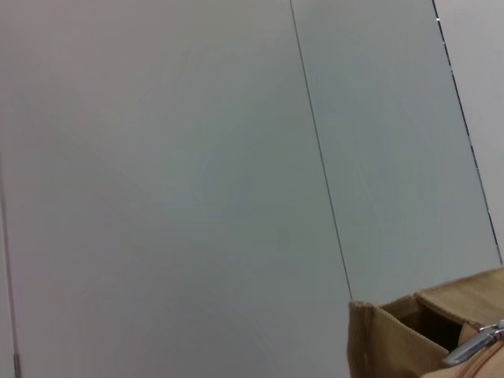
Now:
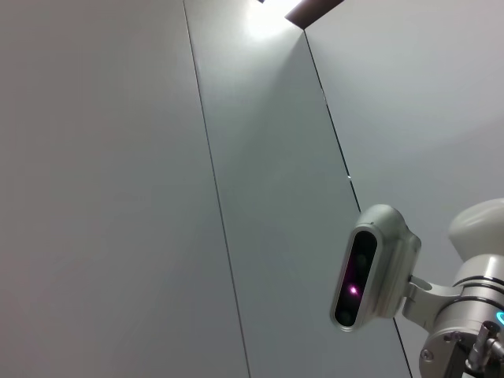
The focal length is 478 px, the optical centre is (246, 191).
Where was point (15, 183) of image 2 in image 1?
[109, 27]
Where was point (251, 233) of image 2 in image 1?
[332, 75]
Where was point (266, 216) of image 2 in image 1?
[347, 57]
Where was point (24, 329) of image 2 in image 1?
[137, 159]
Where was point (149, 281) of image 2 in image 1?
[237, 120]
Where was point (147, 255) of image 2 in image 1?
[234, 96]
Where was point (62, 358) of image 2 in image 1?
[171, 184]
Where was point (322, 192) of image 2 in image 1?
[406, 31]
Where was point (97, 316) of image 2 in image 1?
[195, 150]
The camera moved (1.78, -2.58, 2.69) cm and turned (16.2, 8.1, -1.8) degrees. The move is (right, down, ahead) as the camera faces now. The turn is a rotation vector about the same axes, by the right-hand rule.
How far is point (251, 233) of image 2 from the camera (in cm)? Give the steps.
Match in image 1: (332, 75)
Lens distortion: small
Without the rotation = (332, 75) rotated by (-16.2, -8.1, 1.8) degrees = (263, 215)
Parallax in y = 215 - 233 = -18 px
Pixels from centre = 215 - 191 = 24 px
Depth = (focal length · move down - pixels from centre · move ahead) / parallax = (478 · (-2.58) - 24 · 2.69) / (-18) = (-1233.24 - 64.56) / (-18) = -1297.8 / (-18) = 72.1 cm
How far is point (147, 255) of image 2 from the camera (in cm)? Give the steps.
Match in image 1: (234, 96)
Lens distortion: small
Without the rotation = (234, 96) rotated by (-16.2, -8.1, 1.8) degrees = (167, 231)
Parallax in y = 231 - 255 = -24 px
Pixels from centre = 231 - 191 = 40 px
Depth = (focal length · move down - pixels from centre · move ahead) / parallax = (478 · (-2.58) - 40 · 2.69) / (-24) = (-1233.24 - 107.6) / (-24) = -1340.84 / (-24) = 55.9 cm
